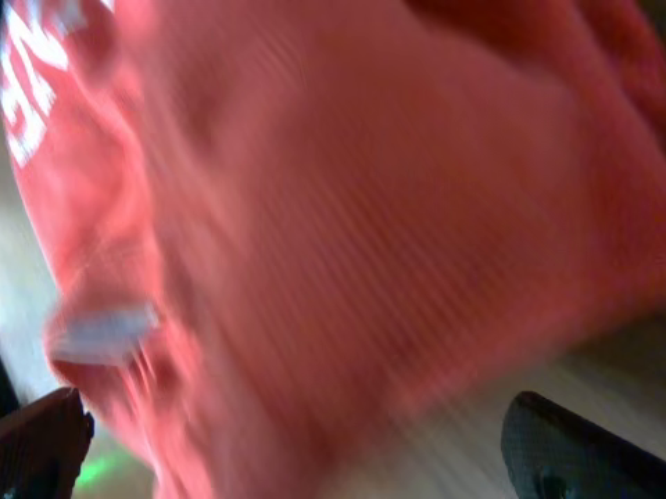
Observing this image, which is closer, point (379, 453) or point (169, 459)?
point (169, 459)

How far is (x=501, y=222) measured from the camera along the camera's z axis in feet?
0.28

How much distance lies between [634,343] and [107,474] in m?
0.31

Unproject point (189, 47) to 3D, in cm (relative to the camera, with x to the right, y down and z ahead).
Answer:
(-3.3, -4.6, 9.9)

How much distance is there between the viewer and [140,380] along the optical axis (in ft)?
0.41

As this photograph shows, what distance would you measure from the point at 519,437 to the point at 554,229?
4.2 centimetres

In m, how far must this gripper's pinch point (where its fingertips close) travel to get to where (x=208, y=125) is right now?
0.07

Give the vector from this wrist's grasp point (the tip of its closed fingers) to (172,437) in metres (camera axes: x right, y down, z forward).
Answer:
(-0.034, 0.015, 0.021)

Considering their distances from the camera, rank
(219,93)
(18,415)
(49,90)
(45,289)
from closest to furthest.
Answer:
(18,415) → (219,93) → (49,90) → (45,289)

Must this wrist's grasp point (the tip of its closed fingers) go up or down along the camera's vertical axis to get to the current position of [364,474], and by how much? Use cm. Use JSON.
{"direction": "down", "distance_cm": 4.2}

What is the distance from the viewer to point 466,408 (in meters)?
0.13

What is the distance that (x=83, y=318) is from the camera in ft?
0.41

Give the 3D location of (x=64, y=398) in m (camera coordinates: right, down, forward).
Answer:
(-0.052, 0.029, 0.083)

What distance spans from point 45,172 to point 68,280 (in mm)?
37

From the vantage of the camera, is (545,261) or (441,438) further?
(441,438)

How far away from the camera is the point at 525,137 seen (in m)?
0.08

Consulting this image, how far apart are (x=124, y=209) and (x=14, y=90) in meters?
0.06

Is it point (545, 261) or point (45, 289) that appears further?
point (45, 289)

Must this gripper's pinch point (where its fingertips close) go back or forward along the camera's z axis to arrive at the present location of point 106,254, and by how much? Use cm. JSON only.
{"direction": "forward", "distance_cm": 3.4}

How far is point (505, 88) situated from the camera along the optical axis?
85 millimetres

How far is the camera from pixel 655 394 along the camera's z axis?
0.10 metres

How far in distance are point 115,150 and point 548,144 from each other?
10.9 cm

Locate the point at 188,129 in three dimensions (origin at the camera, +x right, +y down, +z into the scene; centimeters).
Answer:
(-3.3, -2.8, 10.1)

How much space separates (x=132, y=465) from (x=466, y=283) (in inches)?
10.27

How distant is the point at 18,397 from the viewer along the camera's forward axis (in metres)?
0.40

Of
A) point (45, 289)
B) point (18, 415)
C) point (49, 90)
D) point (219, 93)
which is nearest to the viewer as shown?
point (18, 415)

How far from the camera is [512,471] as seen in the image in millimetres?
97
